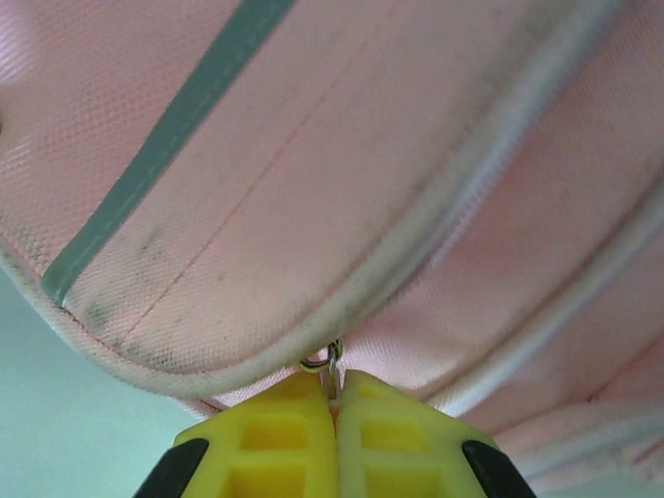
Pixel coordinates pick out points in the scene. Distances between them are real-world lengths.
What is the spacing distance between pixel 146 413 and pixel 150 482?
0.201m

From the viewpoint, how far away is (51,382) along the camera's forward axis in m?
0.252

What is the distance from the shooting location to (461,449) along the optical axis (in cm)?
6.1

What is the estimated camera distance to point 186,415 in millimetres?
219

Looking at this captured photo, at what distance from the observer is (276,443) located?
7.3cm

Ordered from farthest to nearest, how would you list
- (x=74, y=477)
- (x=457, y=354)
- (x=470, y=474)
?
(x=74, y=477) → (x=457, y=354) → (x=470, y=474)

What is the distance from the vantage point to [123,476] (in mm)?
227

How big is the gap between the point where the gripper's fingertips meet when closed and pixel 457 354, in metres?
0.072

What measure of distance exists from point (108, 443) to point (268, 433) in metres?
0.214

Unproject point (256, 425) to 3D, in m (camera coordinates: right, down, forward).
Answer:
(-0.013, 0.031, 0.071)

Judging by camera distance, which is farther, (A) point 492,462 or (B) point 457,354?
(B) point 457,354

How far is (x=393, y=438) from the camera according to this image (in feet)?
0.238

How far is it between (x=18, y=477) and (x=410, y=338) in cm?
26.7

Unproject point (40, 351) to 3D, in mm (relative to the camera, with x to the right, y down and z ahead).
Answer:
(-184, 65, 257)

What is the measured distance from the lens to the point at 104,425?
0.235 metres

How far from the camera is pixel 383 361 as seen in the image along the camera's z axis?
0.488 ft

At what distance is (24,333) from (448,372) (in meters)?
0.269

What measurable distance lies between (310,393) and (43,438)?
0.257 m

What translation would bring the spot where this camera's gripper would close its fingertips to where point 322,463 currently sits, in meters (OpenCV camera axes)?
(-0.002, -0.003, -0.036)

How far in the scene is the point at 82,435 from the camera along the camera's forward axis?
23.9 centimetres

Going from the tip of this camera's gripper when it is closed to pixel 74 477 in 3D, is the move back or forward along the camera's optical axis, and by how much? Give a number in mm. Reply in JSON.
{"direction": "forward", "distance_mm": 143}

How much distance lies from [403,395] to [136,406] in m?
0.205

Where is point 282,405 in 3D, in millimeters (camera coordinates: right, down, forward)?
(-9, 29, 75)

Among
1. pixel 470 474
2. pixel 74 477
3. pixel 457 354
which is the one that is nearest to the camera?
pixel 470 474

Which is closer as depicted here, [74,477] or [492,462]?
[492,462]

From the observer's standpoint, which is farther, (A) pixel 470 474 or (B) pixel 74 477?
(B) pixel 74 477
